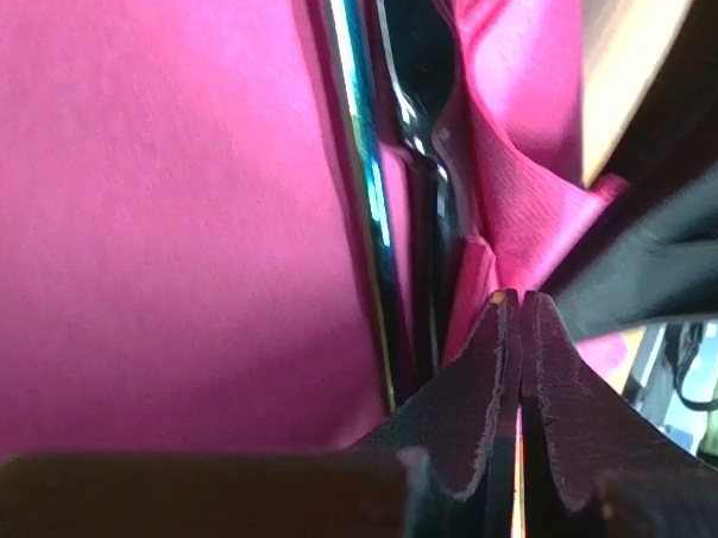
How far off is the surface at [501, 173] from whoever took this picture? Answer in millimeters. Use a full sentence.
Seen from the camera, the surface at [501, 173] lies at a depth of 136 millimeters.
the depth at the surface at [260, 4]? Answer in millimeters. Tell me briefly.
The depth of the surface at [260, 4] is 92 millimeters.
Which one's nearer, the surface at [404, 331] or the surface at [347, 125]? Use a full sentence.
Of the surface at [404, 331] and the surface at [347, 125], the shallower in depth is the surface at [347, 125].
